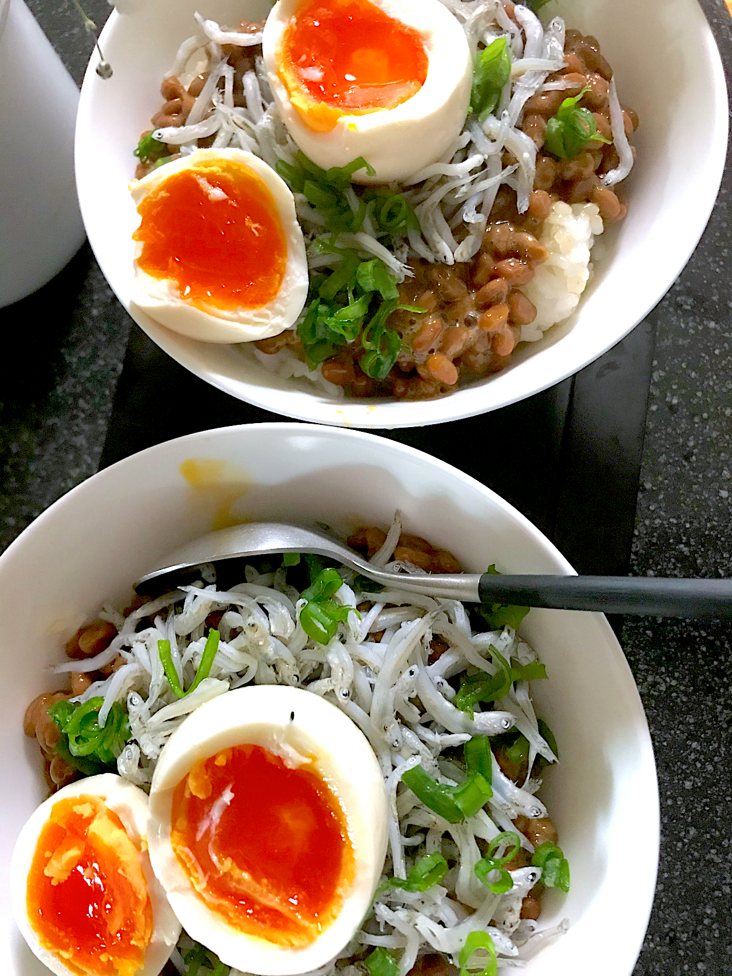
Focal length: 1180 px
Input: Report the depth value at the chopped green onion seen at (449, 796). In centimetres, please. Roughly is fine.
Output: About 28 centimetres
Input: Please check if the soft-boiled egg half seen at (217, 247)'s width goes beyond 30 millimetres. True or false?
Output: True
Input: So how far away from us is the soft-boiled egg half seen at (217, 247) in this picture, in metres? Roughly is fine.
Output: About 0.30 metres
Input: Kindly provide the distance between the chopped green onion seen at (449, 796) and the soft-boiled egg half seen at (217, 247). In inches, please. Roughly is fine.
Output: About 6 inches
